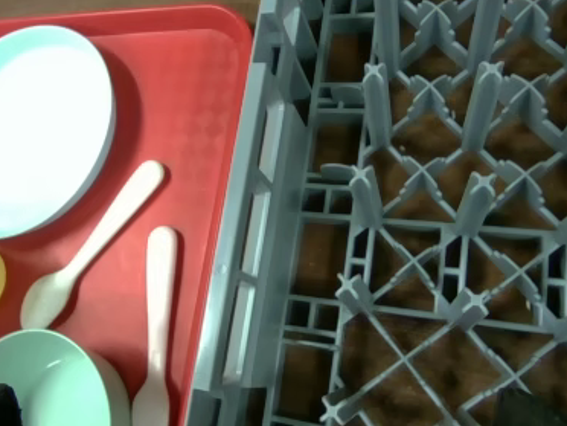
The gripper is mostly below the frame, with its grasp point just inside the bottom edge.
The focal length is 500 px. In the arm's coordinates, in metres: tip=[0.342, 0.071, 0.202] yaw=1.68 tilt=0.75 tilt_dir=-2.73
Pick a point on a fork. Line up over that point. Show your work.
Fork: at (150, 405)
Where the gripper would land: (351, 383)
Error right in the image ≈ -0.126 m
Error up in the image ≈ -0.015 m
Image right, in the arm's axes = (cos(yaw), sin(yaw)) = (cos(1.68), sin(1.68)) = (-0.109, 0.994)
Image up, in the arm's axes = (-sin(yaw), cos(yaw)) = (-0.994, -0.109)
Move = error right * image right + error up * image up = -0.126 * (-0.109, 0.994) + (-0.015) * (-0.994, -0.109) = (0.029, -0.124) m
New position = tip + move = (0.342, 0.071) + (0.029, -0.124) = (0.371, -0.053) m
Length of the move = sqrt(0.029^2 + (-0.124)^2) = 0.127 m
Lined up before the move (within 0.02 m)? 0.127 >= 0.02, so no
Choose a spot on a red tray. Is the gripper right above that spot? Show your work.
Red tray: at (174, 48)
Where the gripper would land: (351, 383)
Error right in the image ≈ -0.127 m
Error up in the image ≈ 0.251 m
Image right, in the arm's axes = (cos(yaw), sin(yaw)) = (cos(1.68), sin(1.68)) = (-0.109, 0.994)
Image up, in the arm's axes = (-sin(yaw), cos(yaw)) = (-0.994, -0.109)
Move = error right * image right + error up * image up = -0.127 * (-0.109, 0.994) + 0.251 * (-0.994, -0.109) = (-0.236, -0.154) m
New position = tip + move = (0.342, 0.071) + (-0.236, -0.154) = (0.106, -0.083) m
Length of the move = sqrt((-0.236)^2 + (-0.154)^2) = 0.282 m
Lined up (within 0.02 m)? 0.282 >= 0.02, so no
